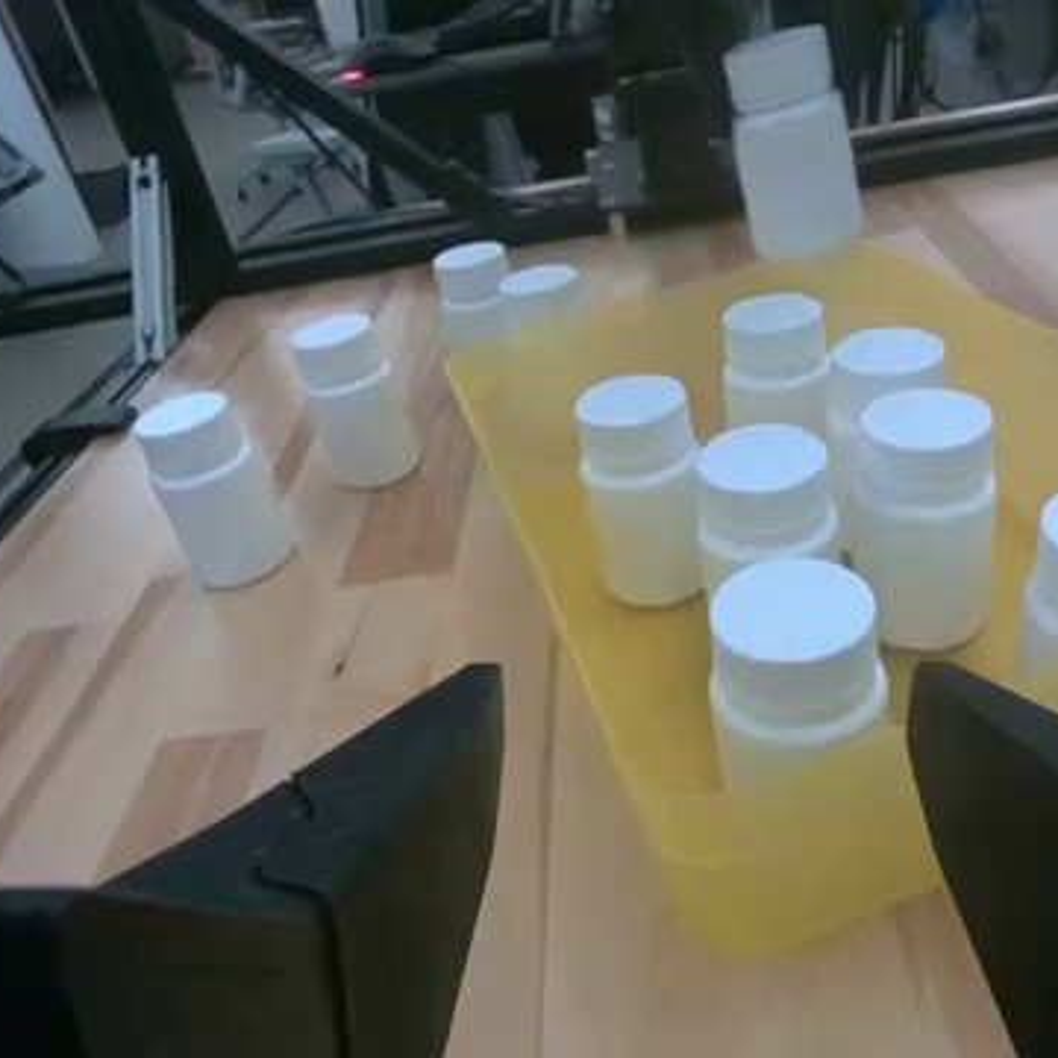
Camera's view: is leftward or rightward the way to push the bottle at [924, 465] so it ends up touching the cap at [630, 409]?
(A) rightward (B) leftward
B
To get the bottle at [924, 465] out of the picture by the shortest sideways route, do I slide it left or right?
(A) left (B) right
B
